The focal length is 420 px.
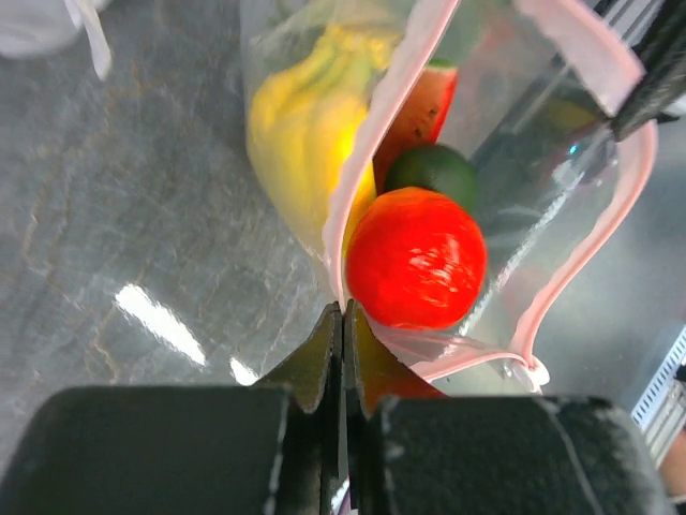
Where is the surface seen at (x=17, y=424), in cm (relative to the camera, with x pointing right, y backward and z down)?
(-29.1, -36.5, 14.5)

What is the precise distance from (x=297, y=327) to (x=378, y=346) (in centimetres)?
35.4

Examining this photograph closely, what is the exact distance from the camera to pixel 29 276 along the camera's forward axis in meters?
0.360

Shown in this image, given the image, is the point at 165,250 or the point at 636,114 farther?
the point at 165,250

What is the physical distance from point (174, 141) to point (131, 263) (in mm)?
121

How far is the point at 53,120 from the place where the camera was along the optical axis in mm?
359

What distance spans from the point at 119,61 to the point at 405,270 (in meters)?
0.344

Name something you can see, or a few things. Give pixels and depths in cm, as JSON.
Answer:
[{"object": "watermelon slice", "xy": [418, 107], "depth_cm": 25.2}]

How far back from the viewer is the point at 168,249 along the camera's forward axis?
39.9 cm

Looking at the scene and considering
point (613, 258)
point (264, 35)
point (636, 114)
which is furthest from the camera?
point (613, 258)

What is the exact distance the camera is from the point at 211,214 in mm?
411

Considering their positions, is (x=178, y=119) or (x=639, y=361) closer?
(x=178, y=119)

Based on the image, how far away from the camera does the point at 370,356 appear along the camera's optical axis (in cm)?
9.7

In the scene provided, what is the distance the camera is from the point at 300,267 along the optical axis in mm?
447

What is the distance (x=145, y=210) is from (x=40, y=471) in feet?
1.319

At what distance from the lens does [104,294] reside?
0.382 meters

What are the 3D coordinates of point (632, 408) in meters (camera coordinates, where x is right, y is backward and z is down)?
(0.446, -0.653, 0.234)

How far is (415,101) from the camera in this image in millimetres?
249
